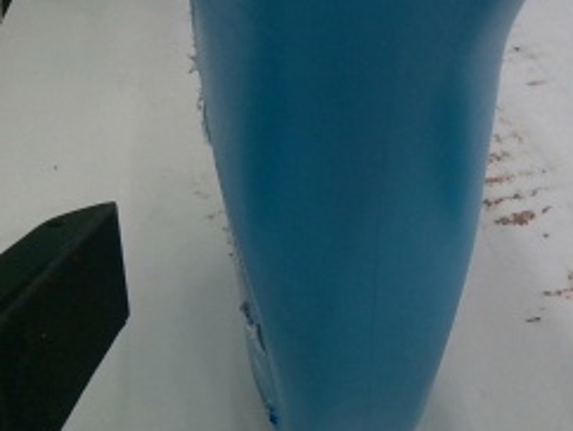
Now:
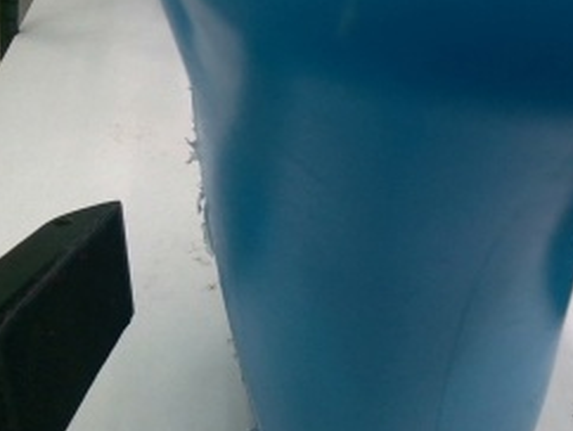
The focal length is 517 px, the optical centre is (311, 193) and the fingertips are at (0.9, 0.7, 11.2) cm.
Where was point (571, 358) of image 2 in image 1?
[527, 274]
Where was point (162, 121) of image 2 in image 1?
[162, 70]
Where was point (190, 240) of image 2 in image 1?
[191, 177]
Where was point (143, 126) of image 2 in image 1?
[143, 75]
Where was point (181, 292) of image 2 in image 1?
[182, 222]
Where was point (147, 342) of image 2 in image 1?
[152, 262]
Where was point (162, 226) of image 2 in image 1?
[164, 164]
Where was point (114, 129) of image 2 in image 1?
[116, 78]
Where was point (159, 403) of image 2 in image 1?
[166, 313]
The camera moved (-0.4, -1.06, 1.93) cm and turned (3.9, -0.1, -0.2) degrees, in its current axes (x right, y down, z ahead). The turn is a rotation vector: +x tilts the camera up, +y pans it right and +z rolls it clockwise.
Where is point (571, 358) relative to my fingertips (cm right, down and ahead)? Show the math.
Same point in image 1: (527, 274)
Lens distortion: small
With the camera's turn undone = (527, 274) rotated by (-3.9, 0.1, 0.2) degrees = (531, 311)
Parallax in y = 311 − 358 = -47 px
Pixels from centre = 311 − 193 = 118 px
Depth = (focal length × move down − pixels from centre × move ahead) ÷ parallax = (517 × (-1.06) − 118 × 1.93) ÷ (-47) = (-548.02 − 227.74) ÷ (-47) = -775.76 ÷ (-47) = 16.5 cm
Right of the camera = (x − centre x) × depth ÷ focal length = (571 − 311) × 16.5 ÷ 517 = 8.3 cm
Down from the camera = (y − centre y) × depth ÷ focal length = (358 − 193) × 16.5 ÷ 517 = 5.3 cm
From the fingertips = (right, down, depth) − fingertips = (8.3, 5.3, 16.5) − (0.9, 0.7, 11.2) = (7.4, 4.6, 5.3) cm
Between the fingers? no
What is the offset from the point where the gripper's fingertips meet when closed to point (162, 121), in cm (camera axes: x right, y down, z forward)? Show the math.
Same point in image 1: (162, 70)
Lens distortion: small
With the camera's turn undone = (162, 70) rotated by (-3.9, 0.1, 0.2) degrees = (165, 106)
Parallax in y = 106 − 121 = -15 px
Pixels from centre = 106 − 193 = -87 px
Depth = (focal length × move down − pixels from centre × move ahead) ÷ parallax = (517 × (-1.06) − (-87) × 1.93) ÷ (-15) = (-548.02 − (-167.91)) ÷ (-15) = -380.11 ÷ (-15) = 25.3 cm
Right of the camera = (x − centre x) × depth ÷ focal length = (162 − 311) × 25.3 ÷ 517 = -7.3 cm
Down from the camera = (y − centre y) × depth ÷ focal length = (121 − 193) × 25.3 ÷ 517 = -3.5 cm
From the fingertips = (right, down, depth) − fingertips = (-7.3, -3.5, 25.3) − (0.9, 0.7, 11.2) = (-8.2, -4.2, 14.1) cm
Between the fingers? no
